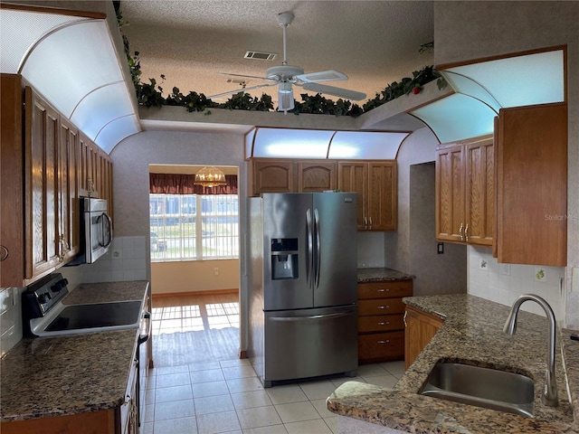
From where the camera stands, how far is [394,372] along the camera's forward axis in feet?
14.3

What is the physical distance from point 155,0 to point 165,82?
187 centimetres

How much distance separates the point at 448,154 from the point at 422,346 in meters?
1.54

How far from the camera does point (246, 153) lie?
4695 millimetres

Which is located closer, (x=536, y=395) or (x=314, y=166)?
(x=536, y=395)

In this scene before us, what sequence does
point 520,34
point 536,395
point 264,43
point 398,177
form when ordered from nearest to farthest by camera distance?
point 536,395, point 520,34, point 264,43, point 398,177

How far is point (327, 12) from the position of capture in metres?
2.82

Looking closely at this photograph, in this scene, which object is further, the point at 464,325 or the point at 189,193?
the point at 189,193

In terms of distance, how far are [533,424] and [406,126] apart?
3394mm

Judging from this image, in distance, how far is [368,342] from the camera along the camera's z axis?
451 cm

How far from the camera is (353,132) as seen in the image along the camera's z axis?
4.54m

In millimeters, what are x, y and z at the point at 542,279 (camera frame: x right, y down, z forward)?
(1673, 416, 2848)

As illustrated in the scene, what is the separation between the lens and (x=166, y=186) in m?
7.79

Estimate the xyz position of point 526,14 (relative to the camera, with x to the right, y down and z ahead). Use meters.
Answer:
(1.21, -1.03, 2.20)

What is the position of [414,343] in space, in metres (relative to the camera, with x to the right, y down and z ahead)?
(0.99, 1.00, 3.41)

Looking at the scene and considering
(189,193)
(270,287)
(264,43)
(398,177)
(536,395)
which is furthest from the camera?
(189,193)

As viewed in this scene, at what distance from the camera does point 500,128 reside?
2473 mm

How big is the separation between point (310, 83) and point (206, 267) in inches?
231

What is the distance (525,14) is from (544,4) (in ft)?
0.30

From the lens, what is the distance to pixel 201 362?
4.67m

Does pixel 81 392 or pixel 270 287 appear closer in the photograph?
pixel 81 392

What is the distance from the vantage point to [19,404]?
167 cm

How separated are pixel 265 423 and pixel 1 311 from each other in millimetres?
2045
